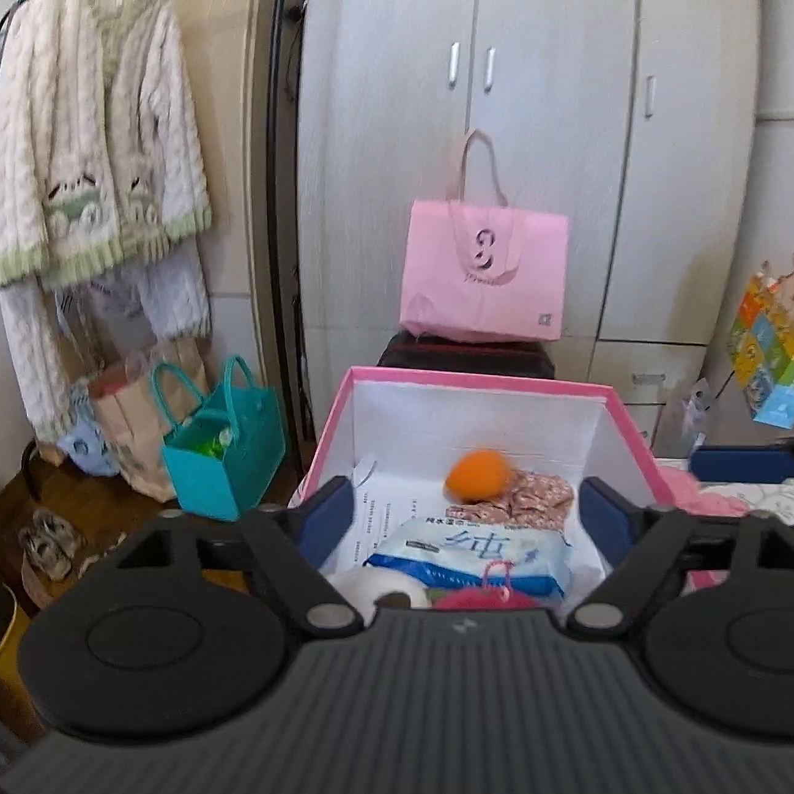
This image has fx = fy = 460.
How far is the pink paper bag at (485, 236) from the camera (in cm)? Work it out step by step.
Real size ≈ 30.9 cm
Endpoints: (409, 231), (567, 243)
Size in pixels = √((567 − 409)² + (243 − 231)²) = 158 px
Distance from the camera = focal length × real size / size in pixels = 460 × 30.9 / 158 = 90.0 cm
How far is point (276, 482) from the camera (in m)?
1.109
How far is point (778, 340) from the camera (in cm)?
69.1
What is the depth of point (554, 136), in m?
0.840
